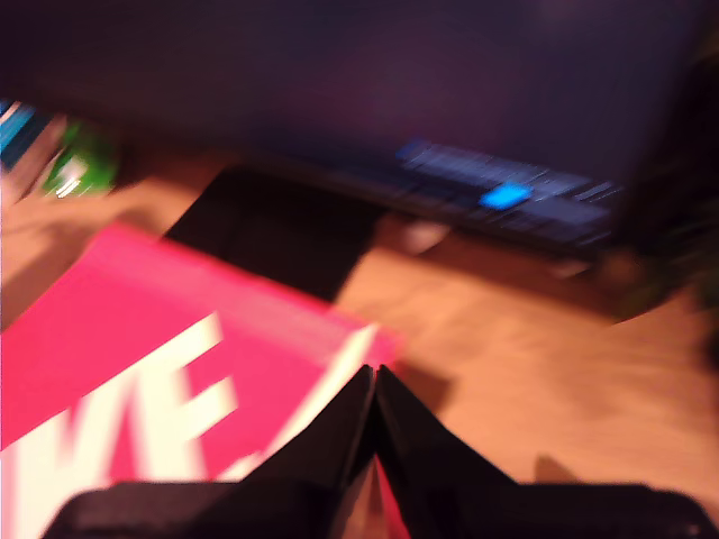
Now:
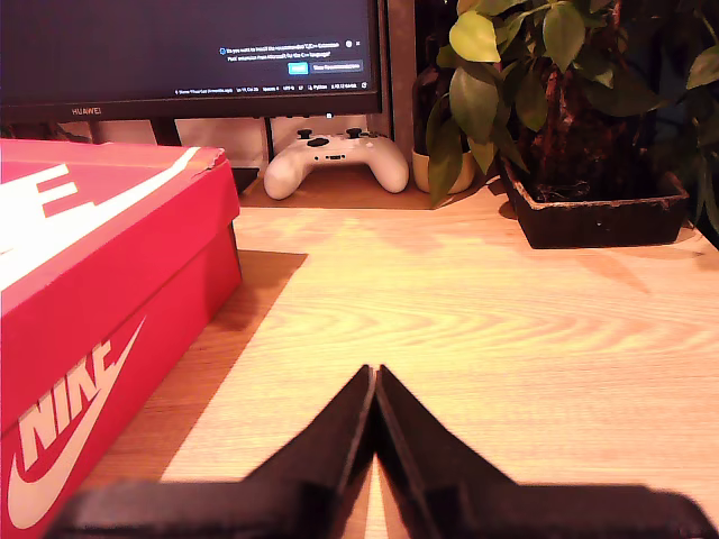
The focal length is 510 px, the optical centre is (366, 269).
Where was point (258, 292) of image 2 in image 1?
hidden
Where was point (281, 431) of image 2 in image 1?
out of view
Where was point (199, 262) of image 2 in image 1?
hidden
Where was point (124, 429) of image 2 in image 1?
out of view
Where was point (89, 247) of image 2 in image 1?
out of view
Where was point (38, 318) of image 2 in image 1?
out of view
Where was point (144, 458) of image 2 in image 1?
out of view
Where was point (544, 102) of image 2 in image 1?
out of view
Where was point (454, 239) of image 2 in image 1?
[637, 397]
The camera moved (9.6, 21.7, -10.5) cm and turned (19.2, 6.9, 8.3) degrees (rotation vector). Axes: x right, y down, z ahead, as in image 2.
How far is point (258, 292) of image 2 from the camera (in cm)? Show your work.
In image 1: hidden, so can't triangulate
Depth ~ 40.8 cm
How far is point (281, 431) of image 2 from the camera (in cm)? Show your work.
In image 1: out of view, so can't triangulate
Depth ~ 28.5 cm
